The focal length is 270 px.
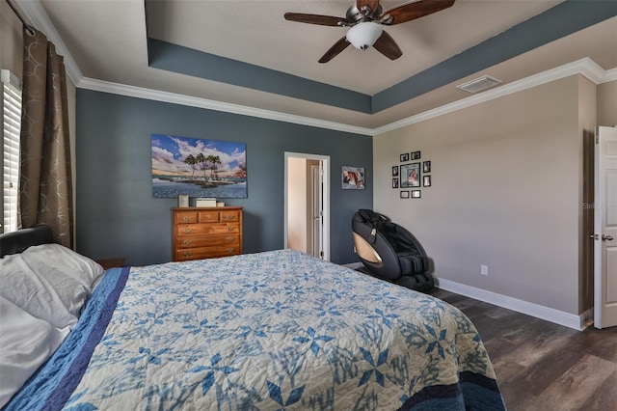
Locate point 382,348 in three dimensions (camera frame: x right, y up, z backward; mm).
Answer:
(292, -566, -1055)

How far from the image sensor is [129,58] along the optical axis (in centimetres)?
253

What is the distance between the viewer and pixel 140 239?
322cm

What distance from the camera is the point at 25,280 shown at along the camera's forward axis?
1.19 metres

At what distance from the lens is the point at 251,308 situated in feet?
4.37

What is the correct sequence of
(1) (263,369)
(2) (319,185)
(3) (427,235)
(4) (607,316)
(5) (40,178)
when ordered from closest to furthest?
(1) (263,369) < (5) (40,178) < (4) (607,316) < (3) (427,235) < (2) (319,185)

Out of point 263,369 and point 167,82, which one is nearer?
point 263,369

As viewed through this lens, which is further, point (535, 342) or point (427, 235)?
point (427, 235)

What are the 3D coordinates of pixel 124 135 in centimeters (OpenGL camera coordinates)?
(-216, 82, -313)

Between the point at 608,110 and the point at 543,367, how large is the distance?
8.90 feet

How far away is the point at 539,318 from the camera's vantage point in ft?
9.43

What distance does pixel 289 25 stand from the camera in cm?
243

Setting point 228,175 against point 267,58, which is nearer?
point 267,58

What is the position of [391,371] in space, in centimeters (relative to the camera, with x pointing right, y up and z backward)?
(33, -65, -105)

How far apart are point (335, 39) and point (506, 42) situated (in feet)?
5.29

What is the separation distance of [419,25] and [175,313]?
117 inches

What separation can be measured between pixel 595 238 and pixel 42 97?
4.94m

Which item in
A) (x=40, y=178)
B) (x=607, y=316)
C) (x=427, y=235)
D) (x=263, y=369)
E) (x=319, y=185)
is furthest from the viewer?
(x=319, y=185)

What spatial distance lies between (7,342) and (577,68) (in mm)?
4332

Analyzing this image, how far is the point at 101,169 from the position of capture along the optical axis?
3.04 m

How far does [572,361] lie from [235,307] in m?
2.70

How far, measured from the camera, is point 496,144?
326 centimetres

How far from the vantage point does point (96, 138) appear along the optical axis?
3.01 meters
